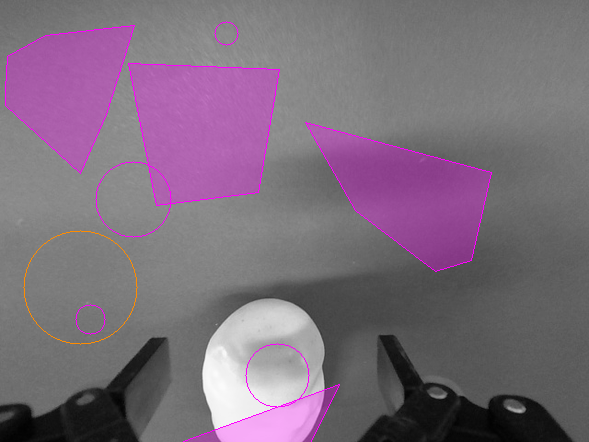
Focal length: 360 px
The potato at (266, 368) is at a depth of 171 millimeters.
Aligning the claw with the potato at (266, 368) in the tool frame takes 5 millimeters left and 8 millimeters down.
